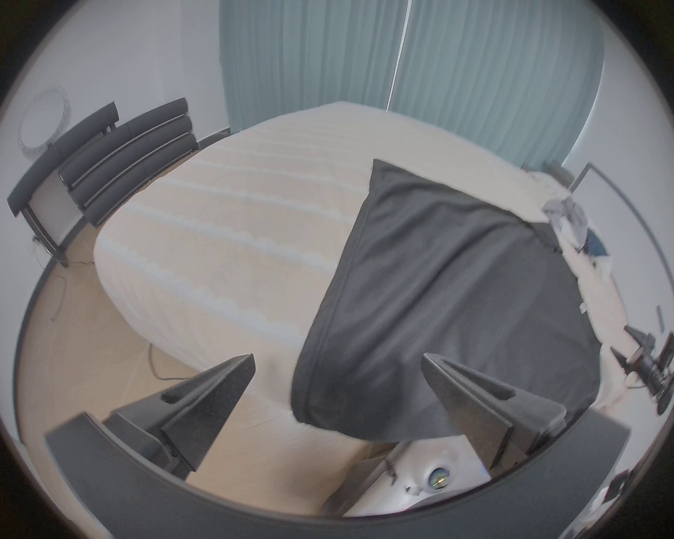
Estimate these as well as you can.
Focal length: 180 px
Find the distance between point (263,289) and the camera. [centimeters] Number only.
15.8
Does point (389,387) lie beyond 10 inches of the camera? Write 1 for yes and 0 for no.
0
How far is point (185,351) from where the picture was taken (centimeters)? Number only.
13.8
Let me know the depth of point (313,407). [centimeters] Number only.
11.3
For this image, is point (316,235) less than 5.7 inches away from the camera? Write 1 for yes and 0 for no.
0
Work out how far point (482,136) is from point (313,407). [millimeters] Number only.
1916
